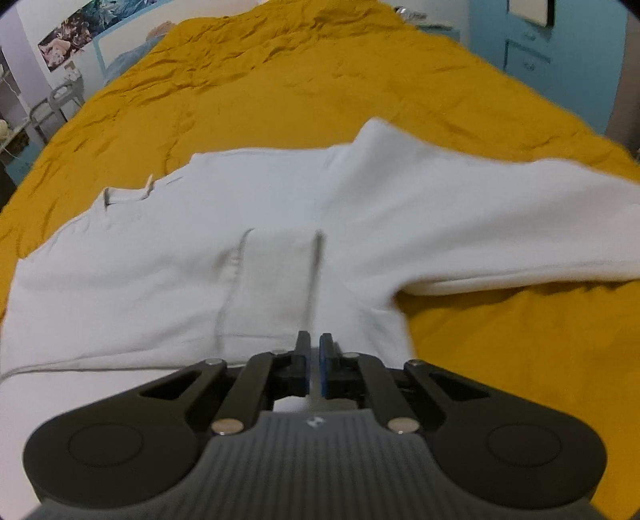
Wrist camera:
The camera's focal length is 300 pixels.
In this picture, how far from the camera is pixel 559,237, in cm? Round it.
~16 cm

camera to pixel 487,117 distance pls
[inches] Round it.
~11 in

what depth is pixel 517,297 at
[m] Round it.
~0.15 m

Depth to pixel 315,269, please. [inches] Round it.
~7 in

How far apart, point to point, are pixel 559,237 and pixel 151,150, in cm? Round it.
~54 cm

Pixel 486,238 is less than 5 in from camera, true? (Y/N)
N

